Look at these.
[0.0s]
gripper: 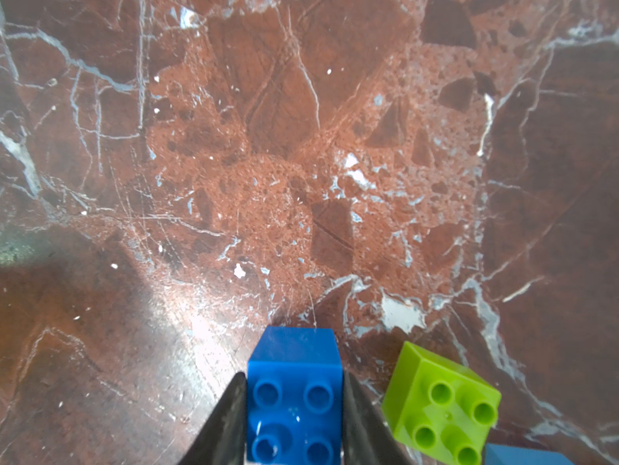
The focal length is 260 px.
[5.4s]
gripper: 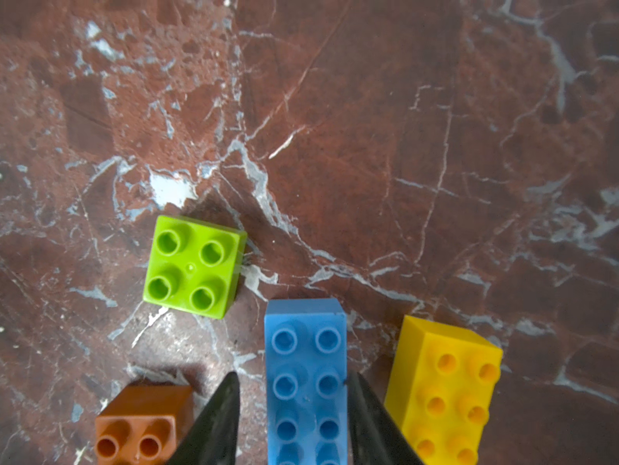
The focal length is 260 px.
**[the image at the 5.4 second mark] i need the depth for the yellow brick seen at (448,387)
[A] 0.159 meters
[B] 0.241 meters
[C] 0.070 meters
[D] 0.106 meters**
[D] 0.106 meters

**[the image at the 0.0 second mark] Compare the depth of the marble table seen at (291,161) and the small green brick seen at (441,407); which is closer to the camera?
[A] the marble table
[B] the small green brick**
[B] the small green brick

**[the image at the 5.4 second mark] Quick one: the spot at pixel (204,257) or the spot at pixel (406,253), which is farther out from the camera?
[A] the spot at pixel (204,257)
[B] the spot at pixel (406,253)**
[B] the spot at pixel (406,253)

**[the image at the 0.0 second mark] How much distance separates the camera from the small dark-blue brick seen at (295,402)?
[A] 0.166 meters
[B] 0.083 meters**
[B] 0.083 meters

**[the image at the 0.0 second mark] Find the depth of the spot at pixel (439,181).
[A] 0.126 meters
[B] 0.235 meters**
[A] 0.126 meters

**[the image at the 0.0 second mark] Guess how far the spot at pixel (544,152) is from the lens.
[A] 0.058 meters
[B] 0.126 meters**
[B] 0.126 meters

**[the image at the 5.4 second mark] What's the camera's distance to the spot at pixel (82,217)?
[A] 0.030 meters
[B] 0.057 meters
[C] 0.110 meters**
[C] 0.110 meters

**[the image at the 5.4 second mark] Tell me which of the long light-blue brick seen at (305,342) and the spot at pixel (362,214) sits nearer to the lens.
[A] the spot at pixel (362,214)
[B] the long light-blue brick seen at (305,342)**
[B] the long light-blue brick seen at (305,342)

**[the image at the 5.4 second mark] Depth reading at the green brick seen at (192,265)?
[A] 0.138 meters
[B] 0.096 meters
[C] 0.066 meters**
[B] 0.096 meters

